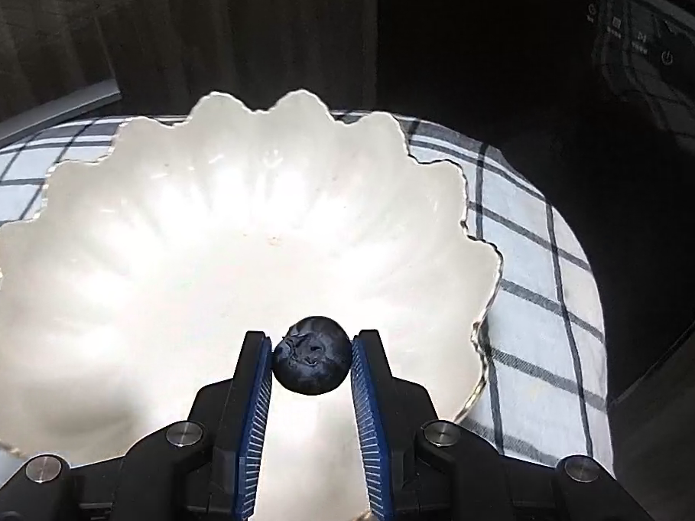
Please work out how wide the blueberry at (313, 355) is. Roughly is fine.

2 centimeters.

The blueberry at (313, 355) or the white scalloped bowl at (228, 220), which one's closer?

The blueberry.

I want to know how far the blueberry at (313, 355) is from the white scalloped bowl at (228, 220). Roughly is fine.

22 centimeters.

